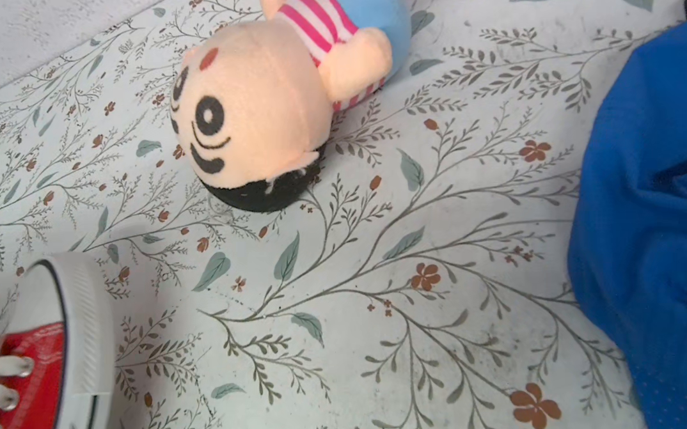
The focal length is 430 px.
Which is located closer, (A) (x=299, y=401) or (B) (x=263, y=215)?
(A) (x=299, y=401)

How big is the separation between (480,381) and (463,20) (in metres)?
0.228

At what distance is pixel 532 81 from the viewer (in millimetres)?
276

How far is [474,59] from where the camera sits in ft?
0.979

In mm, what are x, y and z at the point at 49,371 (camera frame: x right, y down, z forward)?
(-158, 78, 215)

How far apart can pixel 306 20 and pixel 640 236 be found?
0.655 feet

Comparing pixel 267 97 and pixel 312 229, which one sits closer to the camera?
pixel 267 97

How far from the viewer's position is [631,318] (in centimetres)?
17.5

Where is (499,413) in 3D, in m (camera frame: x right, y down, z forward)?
(0.072, 0.087, 0.209)

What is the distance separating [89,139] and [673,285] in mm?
489

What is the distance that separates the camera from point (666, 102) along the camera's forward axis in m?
0.216

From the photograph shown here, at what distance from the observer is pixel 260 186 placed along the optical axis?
0.242 meters

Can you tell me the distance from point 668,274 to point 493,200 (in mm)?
93

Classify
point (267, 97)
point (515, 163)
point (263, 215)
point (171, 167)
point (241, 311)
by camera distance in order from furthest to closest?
point (171, 167) > point (263, 215) > point (241, 311) > point (515, 163) > point (267, 97)

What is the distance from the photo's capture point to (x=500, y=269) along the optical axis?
9.30 inches

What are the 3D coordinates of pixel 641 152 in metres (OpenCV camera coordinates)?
(0.122, -0.024, 0.191)

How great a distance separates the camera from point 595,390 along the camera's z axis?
0.201m

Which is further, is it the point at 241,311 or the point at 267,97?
the point at 241,311

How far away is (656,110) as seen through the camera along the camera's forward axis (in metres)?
0.213

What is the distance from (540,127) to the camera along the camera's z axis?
10.33 inches

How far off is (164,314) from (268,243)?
0.094m

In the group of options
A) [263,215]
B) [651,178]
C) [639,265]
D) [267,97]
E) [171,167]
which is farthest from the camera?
[171,167]

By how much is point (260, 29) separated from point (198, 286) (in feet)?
0.553
